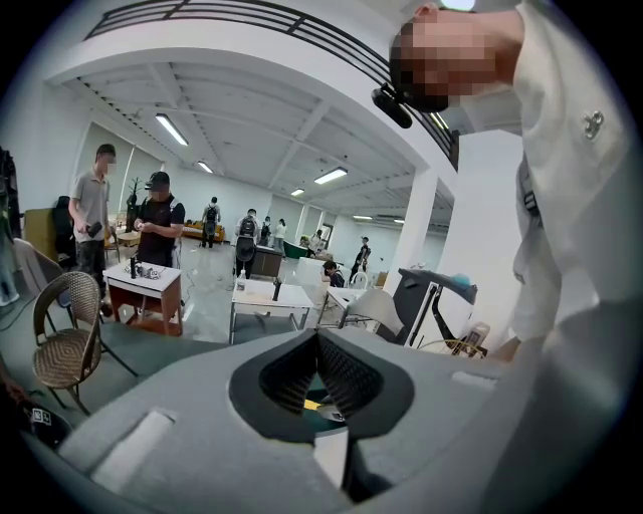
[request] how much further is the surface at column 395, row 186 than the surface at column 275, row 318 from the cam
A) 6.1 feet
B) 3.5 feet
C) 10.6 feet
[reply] B
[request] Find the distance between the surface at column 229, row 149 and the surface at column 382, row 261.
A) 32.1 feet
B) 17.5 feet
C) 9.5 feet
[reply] B
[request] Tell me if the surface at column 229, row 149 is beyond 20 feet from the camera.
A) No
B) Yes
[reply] A
